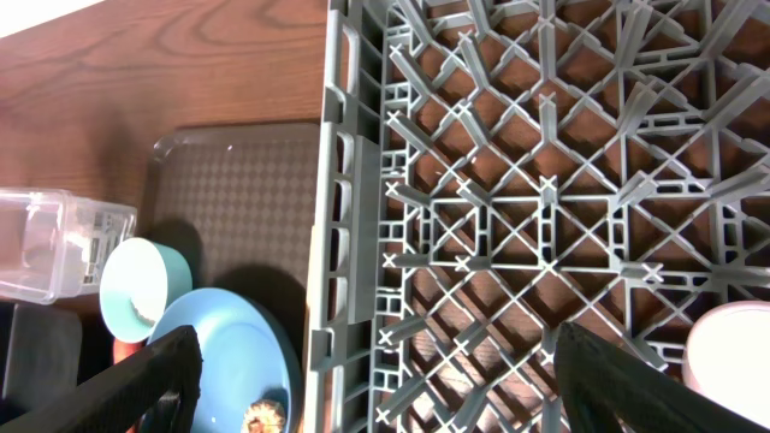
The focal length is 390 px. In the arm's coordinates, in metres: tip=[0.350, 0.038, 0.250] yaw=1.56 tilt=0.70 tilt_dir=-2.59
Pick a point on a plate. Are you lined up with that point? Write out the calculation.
Plate: at (249, 373)
Spot straight below the gripper: (506, 298)
Offset right in the image ≈ -0.270 m
Offset up in the image ≈ -0.088 m
Image right, in the arm's axes = (cos(yaw), sin(yaw)) = (cos(1.56), sin(1.56)) = (0.011, 1.000)
Image up, in the arm's axes = (-sin(yaw), cos(yaw)) = (-1.000, 0.011)
Move = offset right × image right + offset up × image up = -0.270 × (0.011, 1.000) + (-0.088) × (-1.000, 0.011) = (0.085, -0.271) m
New position = tip + move = (0.350, 0.038) + (0.085, -0.271) = (0.435, -0.233) m
Length of the move = √(0.085² + (-0.271)²) = 0.284 m
Lined up (within 0.02 m)? 0.284 ≥ 0.02, so no
